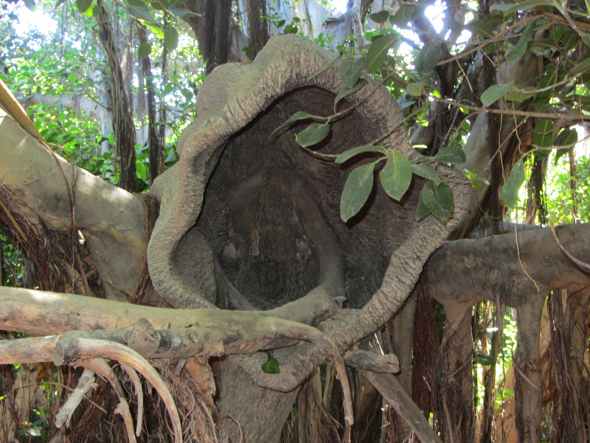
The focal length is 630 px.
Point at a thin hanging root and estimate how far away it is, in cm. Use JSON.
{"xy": [137, 393], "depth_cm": 159.8}
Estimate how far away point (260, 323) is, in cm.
213.2
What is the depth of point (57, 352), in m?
1.518
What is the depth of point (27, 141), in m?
2.391
